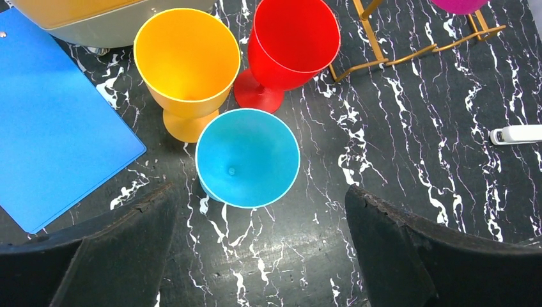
- Were the wrist camera rolled upside down about its lens axis, would the yellow goblet located at x=186, y=54 show up to the left or right of the red goblet located at x=294, y=41?
- right
- With x increasing to the right across the image, is the x-coordinate of the yellow goblet located at x=186, y=54 greater than that of the red goblet located at x=294, y=41?
- no
